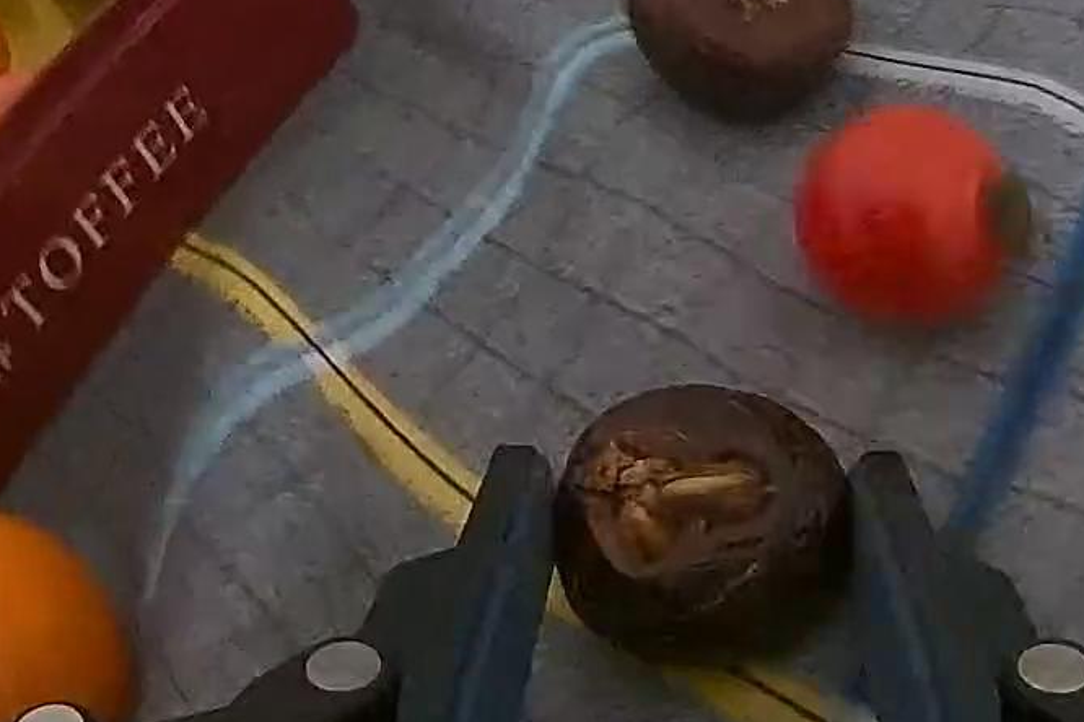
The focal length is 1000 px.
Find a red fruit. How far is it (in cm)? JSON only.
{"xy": [897, 213], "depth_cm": 13.4}
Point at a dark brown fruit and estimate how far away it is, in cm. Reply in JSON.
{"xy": [703, 519], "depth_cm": 10.9}
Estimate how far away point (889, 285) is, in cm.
13.7
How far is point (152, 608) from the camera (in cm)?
13.6
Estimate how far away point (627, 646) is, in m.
0.114
